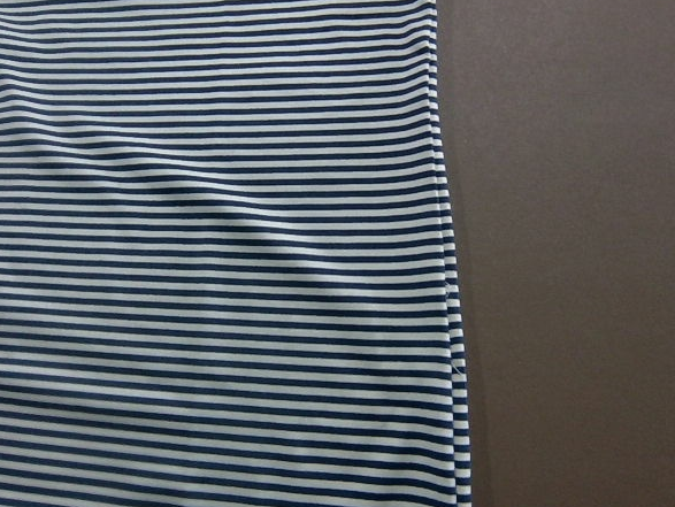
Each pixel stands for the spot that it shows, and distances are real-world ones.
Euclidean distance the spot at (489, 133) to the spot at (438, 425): 136 millimetres
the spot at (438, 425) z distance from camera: 224 millimetres
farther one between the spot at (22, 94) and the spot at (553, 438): the spot at (22, 94)
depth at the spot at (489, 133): 252 millimetres
